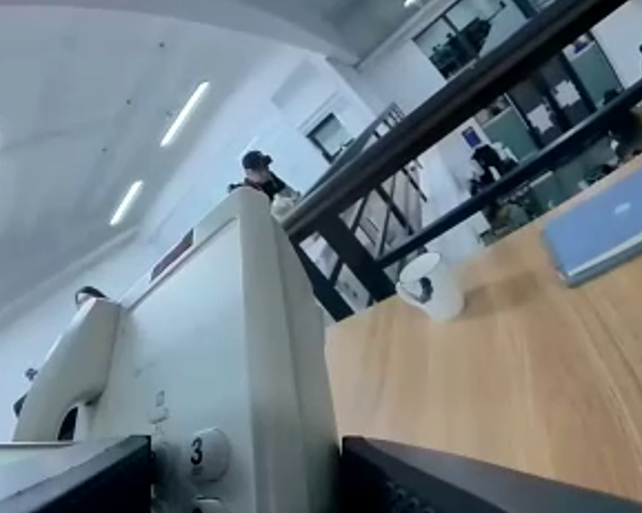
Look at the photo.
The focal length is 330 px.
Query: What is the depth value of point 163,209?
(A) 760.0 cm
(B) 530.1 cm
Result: B
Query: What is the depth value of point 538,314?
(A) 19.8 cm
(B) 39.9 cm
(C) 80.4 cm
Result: B
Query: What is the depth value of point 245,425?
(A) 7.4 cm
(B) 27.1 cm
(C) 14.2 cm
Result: A
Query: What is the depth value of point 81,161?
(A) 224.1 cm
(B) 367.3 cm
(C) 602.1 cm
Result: B
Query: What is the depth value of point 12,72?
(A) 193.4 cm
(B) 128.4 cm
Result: A
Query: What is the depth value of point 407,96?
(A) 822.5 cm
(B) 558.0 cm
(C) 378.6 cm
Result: B
